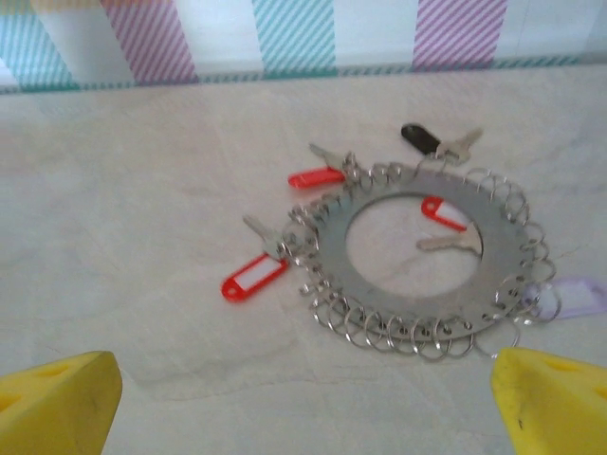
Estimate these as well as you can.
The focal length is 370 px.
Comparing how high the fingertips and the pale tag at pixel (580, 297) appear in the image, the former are lower.
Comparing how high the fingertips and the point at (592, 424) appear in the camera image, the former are higher.
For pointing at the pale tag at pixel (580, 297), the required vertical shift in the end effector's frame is down.
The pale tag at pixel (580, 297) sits 19.4 cm from the gripper's fingertips.
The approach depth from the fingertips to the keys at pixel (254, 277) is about 13.4 cm.
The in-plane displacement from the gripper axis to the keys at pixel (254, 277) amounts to 3.1 cm to the left and 6.1 cm down.
